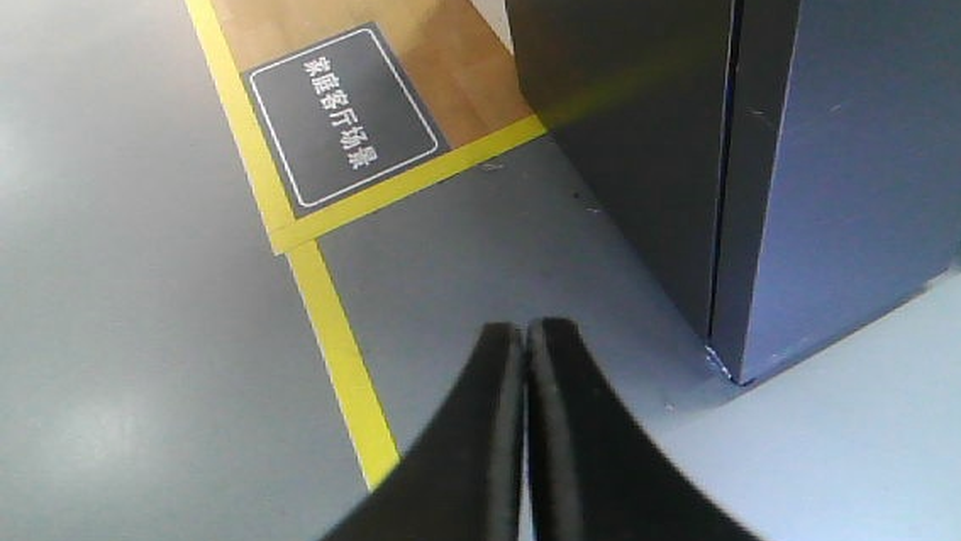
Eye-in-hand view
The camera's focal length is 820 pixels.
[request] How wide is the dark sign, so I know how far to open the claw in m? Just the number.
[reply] 0.275
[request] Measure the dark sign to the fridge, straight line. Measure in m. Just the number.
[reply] 1.022
